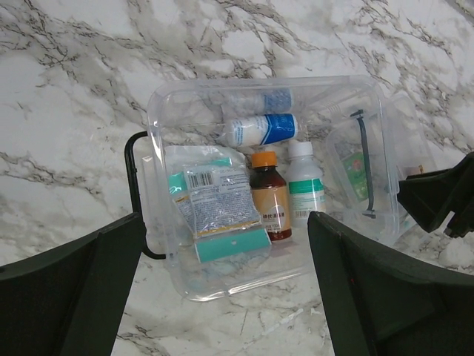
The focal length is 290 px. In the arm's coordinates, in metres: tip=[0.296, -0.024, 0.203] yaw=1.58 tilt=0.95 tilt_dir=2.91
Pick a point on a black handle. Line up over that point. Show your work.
Black handle: at (133, 193)
Going straight down, the gripper lands at: (183, 206)
Offset right in the image ≈ -0.049 m
Offset up in the image ≈ 0.013 m
Image right, in the arm's axes = (cos(yaw), sin(yaw)) = (cos(1.58), sin(1.58)) = (-0.009, 1.000)
Image up, in the arm's axes = (-sin(yaw), cos(yaw)) = (-1.000, -0.009)
Move = offset right × image right + offset up × image up = -0.049 × (-0.009, 1.000) + 0.013 × (-1.000, -0.009) = (-0.013, -0.049) m
Target = tip + move = (0.296, -0.024) + (-0.013, -0.049) = (0.283, -0.073) m
Distance to move = √((-0.013)² + (-0.049)²) = 0.051 m
Lined up before the move (within 0.02 m)? 0.051 ≥ 0.02, so no
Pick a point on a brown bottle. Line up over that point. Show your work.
Brown bottle: at (268, 196)
Going straight down, the gripper lands at: (183, 206)
Offset right in the image ≈ 0.090 m
Offset up in the image ≈ 0.008 m
Image right, in the arm's axes = (cos(yaw), sin(yaw)) = (cos(1.58), sin(1.58)) = (-0.009, 1.000)
Image up, in the arm's axes = (-sin(yaw), cos(yaw)) = (-1.000, -0.009)
Move = offset right × image right + offset up × image up = 0.090 × (-0.009, 1.000) + 0.008 × (-1.000, -0.009) = (-0.009, 0.090) m
Target = tip + move = (0.296, -0.024) + (-0.009, 0.090) = (0.287, 0.066) m
Distance to move = √((-0.009)² + 0.090²) = 0.090 m
Lined up before the move (within 0.02 m)? 0.090 ≥ 0.02, so no
